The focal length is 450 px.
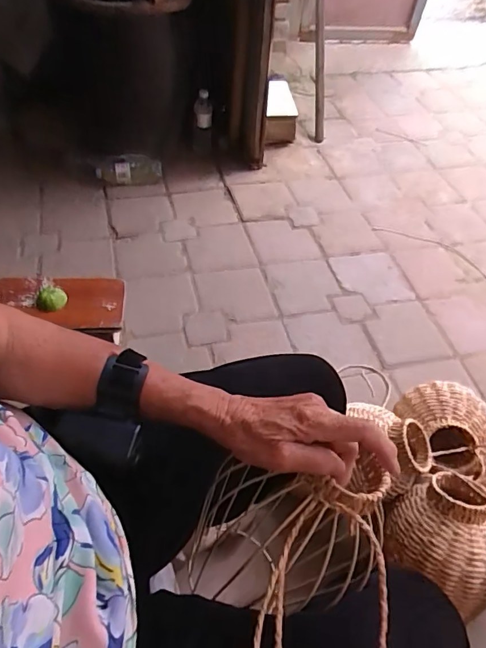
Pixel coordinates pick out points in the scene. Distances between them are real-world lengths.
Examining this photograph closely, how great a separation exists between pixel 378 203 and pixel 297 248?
396 millimetres

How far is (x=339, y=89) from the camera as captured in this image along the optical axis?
209.8 centimetres

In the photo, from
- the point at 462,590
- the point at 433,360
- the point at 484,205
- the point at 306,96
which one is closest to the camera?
the point at 462,590

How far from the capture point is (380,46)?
2331 millimetres

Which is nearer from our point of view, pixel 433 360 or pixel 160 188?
pixel 433 360

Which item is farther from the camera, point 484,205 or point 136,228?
point 484,205

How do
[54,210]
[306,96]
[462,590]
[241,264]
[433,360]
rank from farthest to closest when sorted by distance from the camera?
[306,96]
[54,210]
[241,264]
[433,360]
[462,590]

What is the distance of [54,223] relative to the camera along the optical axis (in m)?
1.415

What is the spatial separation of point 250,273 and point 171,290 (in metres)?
0.236

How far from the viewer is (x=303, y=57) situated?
7.211ft

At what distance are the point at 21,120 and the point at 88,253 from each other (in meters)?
0.634

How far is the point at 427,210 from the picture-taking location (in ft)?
5.149

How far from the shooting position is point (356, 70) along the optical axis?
88.77 inches

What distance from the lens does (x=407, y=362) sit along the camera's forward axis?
1127 mm

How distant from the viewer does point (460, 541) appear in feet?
2.040

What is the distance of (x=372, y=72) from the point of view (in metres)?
2.242

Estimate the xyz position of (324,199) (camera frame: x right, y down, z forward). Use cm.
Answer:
(28.3, -43.2, 157.3)

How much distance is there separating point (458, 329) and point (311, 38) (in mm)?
1745

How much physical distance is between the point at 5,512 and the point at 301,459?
0.658 ft

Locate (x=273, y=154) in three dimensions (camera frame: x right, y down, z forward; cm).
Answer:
(11.5, -63.9, 170.8)

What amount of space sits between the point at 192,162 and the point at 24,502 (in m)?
1.628

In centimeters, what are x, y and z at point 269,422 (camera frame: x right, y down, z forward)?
(2.1, 7.7, 34.9)
